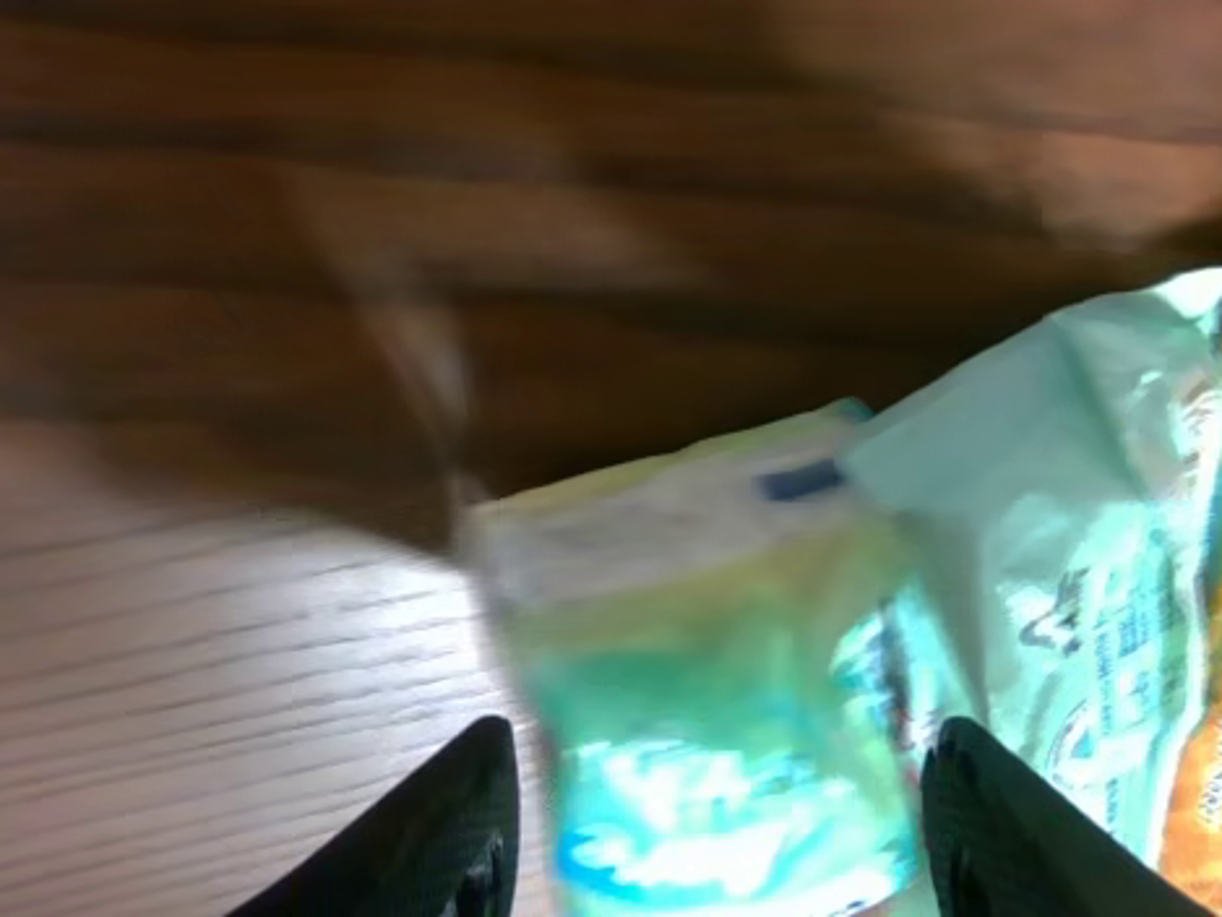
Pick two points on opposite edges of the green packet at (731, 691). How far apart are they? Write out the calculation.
Real span: about 4.2 cm
Opposite edges: (549, 741), (939, 636)
Apparent span = sqrt((939 - 549)^2 + (741 - 636)^2) = 404 px
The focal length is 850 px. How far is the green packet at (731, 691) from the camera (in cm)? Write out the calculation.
Depth = focal length * real span / apparent span = 850 * 4.2 / 404 = 8.8 cm
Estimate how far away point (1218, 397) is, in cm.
10.7
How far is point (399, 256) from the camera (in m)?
0.088
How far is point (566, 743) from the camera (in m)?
0.085
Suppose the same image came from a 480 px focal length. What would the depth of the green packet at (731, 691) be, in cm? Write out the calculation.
Depth = focal length * real span / apparent span = 480 * 4.2 / 404 = 5.0 cm
